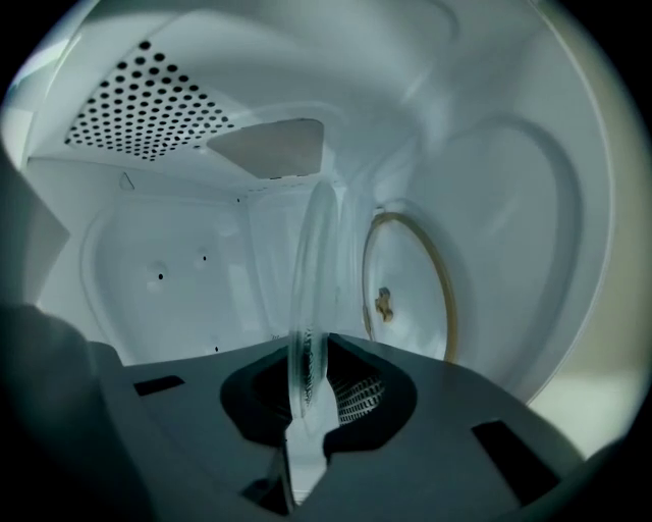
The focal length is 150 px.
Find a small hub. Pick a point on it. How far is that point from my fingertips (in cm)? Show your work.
Where the fingertips would meet: pixel (316, 332), depth ≈ 10.7 cm
Small hub: pixel (382, 304), depth ≈ 15.6 cm
Forward = object depth - fingertip depth = 15.6 - 10.7 = 4.9 cm
Right of the fingertips ≈ 6.8 cm
Down from the fingertips ≈ -0.5 cm
Straight-line distance = √(forward² + right² + down²) = √(4.9² + 6.8² + (-0.5)²) = 8.4 cm
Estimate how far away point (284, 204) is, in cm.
23.0
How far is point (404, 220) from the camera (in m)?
0.105
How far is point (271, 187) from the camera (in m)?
0.193
